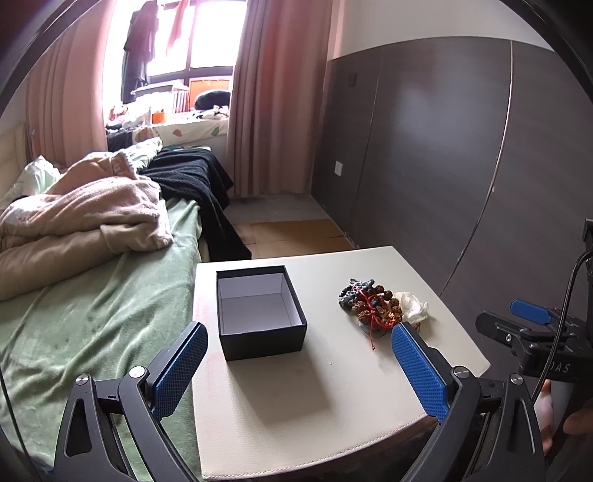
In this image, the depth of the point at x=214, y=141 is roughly 143 centimeters.
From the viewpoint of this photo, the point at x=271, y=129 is 142 centimeters away.
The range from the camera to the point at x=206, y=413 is 20 centimeters.
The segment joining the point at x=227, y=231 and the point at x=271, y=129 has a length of 97 centimeters.
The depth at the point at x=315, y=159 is 170 centimeters.
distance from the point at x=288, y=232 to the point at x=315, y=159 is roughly 72 centimeters
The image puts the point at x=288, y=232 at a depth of 139 centimeters.
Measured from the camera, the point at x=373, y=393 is 24 centimeters away.
